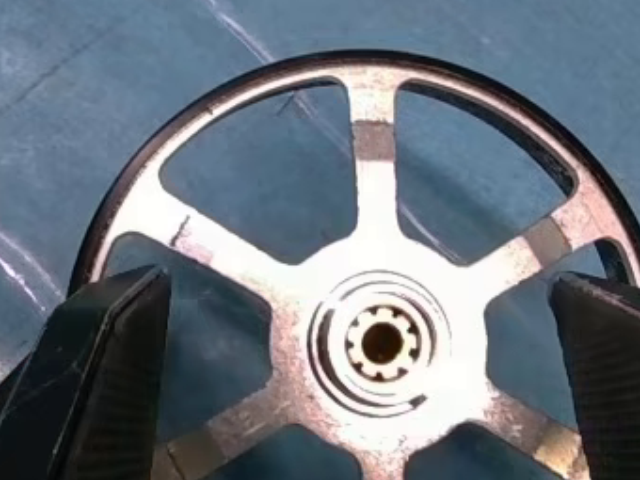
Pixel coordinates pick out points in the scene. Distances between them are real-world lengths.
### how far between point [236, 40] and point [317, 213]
4.3 cm

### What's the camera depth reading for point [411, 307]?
10.0 cm

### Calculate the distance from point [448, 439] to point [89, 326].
7.0 cm

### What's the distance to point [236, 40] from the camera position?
15.5 cm

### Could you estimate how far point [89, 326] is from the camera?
7.7 cm

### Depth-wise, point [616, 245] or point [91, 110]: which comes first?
point [616, 245]

